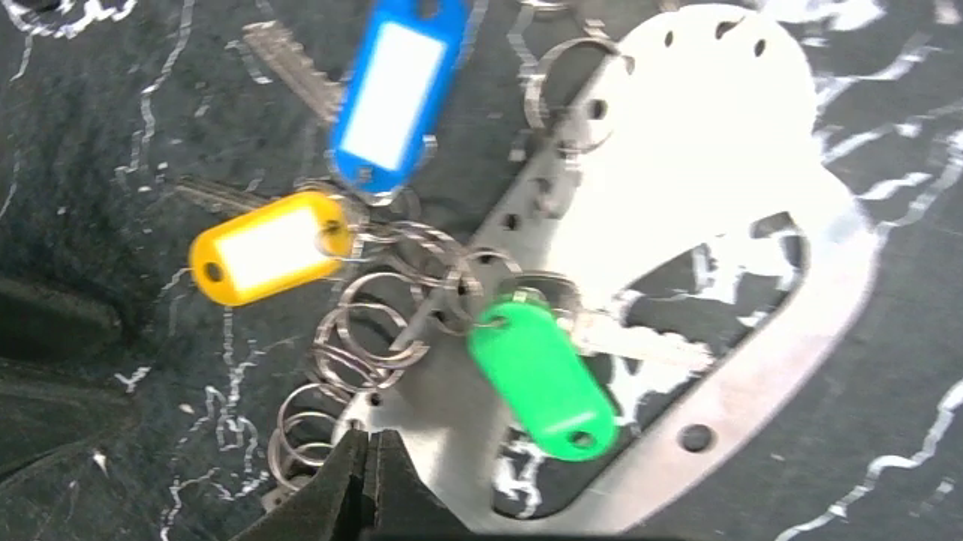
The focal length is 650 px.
Compared with the left side of the image, does the right side show more or less of the yellow-tagged key at x=271, y=251?
=> less
If a sheet were pulled sideways across the picture so it covered the yellow-tagged key at x=271, y=251 before the green key at x=521, y=351, which side would it come from, right or left?
=> left
